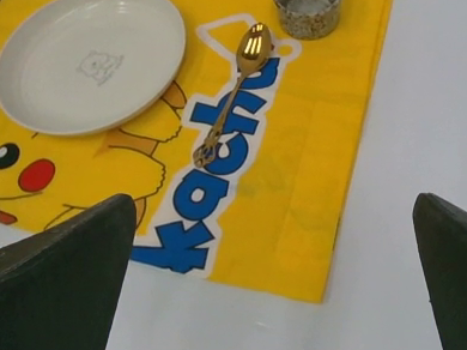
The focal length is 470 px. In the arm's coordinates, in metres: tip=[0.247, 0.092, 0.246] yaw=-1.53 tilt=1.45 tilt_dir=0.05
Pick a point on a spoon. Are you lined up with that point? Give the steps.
Spoon: pixel (232, 96)
Going straight down, the gripper lands at: (304, 343)
Error right in the picture ≈ -0.064 m
Error up in the picture ≈ 0.224 m
Picture right, in the arm's axes = (cos(yaw), sin(yaw)) = (cos(-1.53), sin(-1.53)) = (0.041, -0.999)
Picture up, in the arm's axes = (-sin(yaw), cos(yaw)) = (0.999, 0.041)
Move = error right · picture right + error up · picture up = -0.064 · (0.041, -0.999) + 0.224 · (0.999, 0.041) = (0.221, 0.073) m
New position = tip + move = (0.247, 0.092) + (0.221, 0.073) = (0.468, 0.165) m
Length of the move = √(0.221² + 0.073²) = 0.233 m
Lined up (within 0.02 m)? 0.233 ≥ 0.02, so no
